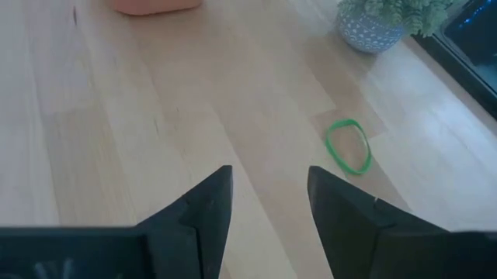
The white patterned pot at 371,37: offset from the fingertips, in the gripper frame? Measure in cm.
Go 14.8 cm right, 6.6 cm up and 25.8 cm forward.
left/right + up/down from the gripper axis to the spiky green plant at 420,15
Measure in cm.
To center the spiky green plant at 420,15 on the tool axis, the gripper moves 17.9 cm right and 8.8 cm up.
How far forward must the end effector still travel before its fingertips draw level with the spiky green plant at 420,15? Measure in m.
I'd say 0.215 m.
